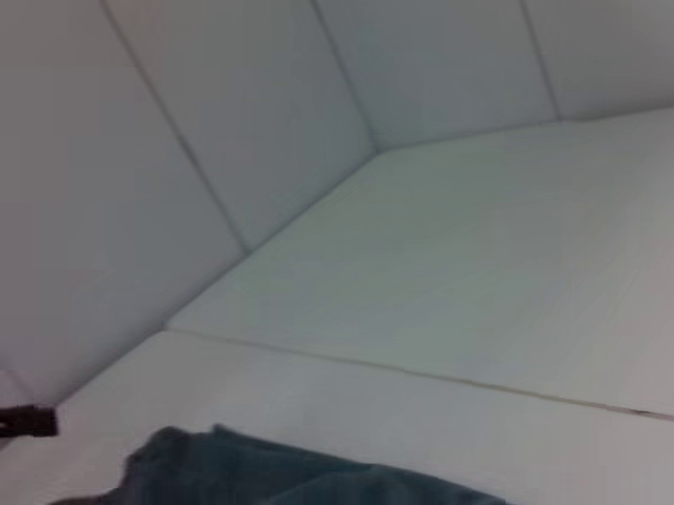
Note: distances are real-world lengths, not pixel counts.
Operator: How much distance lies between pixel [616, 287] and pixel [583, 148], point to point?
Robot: around 34.7cm
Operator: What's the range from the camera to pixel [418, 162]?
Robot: around 108.5cm
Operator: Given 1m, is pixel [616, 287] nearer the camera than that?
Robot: yes
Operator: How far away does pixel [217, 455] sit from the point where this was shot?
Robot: around 57.5cm
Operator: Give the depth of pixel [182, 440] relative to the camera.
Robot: around 61.0cm
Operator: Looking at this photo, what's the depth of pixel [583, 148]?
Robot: around 84.2cm
